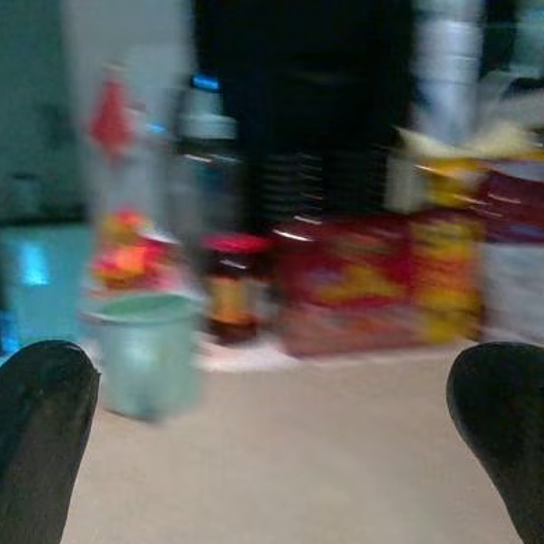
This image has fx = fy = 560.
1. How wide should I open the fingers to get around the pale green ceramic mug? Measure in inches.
2.8 inches
